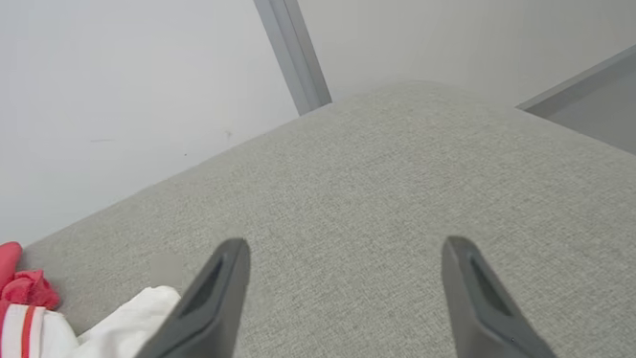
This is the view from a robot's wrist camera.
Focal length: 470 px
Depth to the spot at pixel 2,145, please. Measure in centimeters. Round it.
54 cm
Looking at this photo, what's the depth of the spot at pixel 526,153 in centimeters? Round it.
31 cm
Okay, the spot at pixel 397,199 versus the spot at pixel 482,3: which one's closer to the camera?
the spot at pixel 397,199
